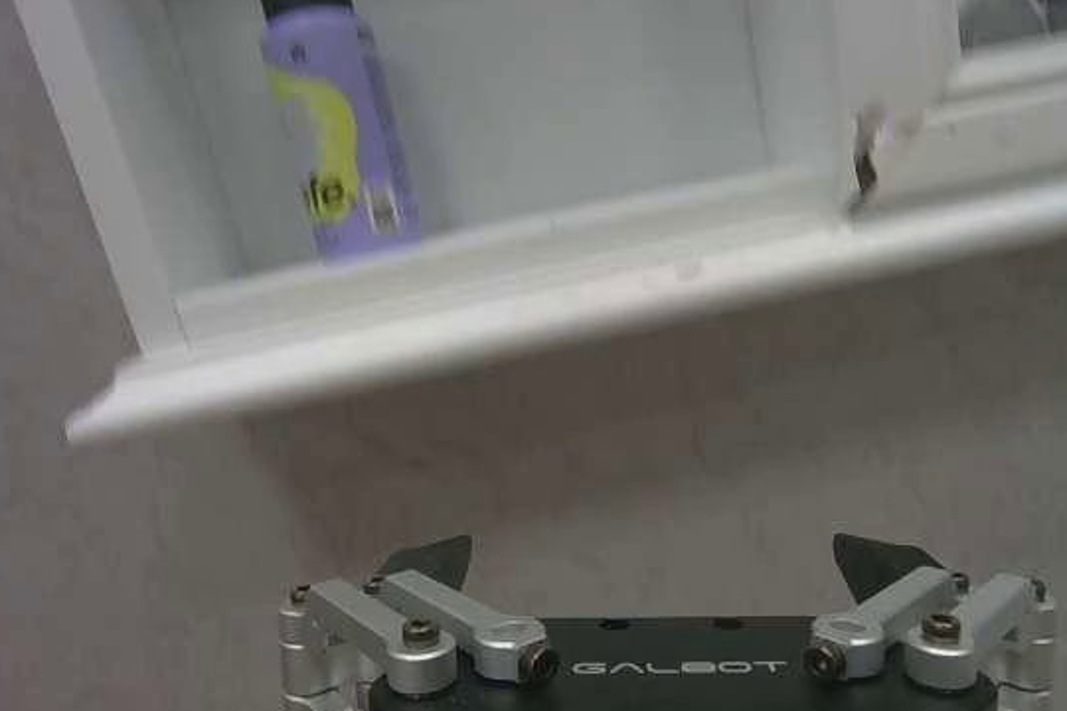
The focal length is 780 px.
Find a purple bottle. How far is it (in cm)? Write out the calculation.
Position in the image: (327, 83)
Endpoints: (281, 109), (384, 81)
Size in the image = √((384 − 281)² + (109 − 81)²) = 107 px
Actual size ≈ 4.2 cm
Depth = focal length × actual size ÷ size in the image = 780 × 4.2 ÷ 107 = 30.6 cm
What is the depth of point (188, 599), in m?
0.422
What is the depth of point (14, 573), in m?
0.407
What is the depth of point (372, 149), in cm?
31.4
